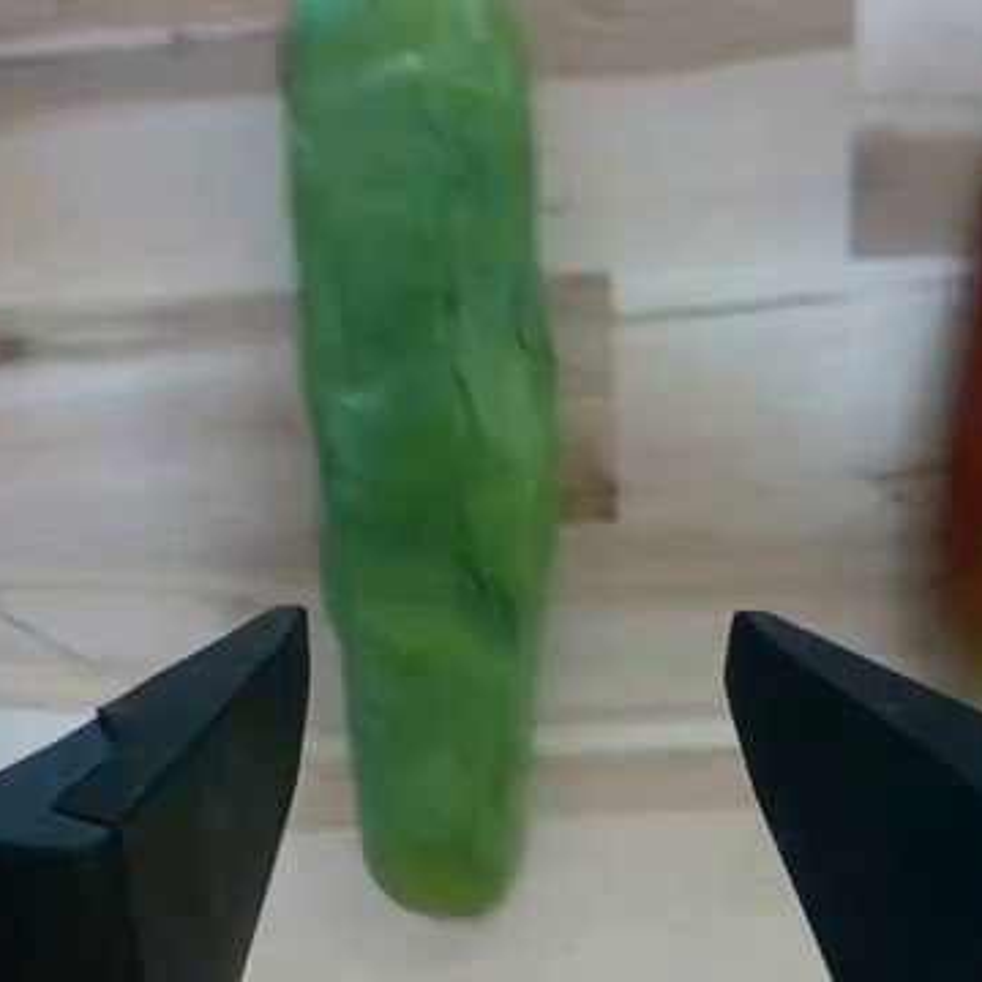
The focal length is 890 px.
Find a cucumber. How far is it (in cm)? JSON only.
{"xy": [405, 69], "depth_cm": 11.3}
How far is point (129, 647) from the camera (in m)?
0.170
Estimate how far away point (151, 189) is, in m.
0.152
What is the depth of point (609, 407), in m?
0.156
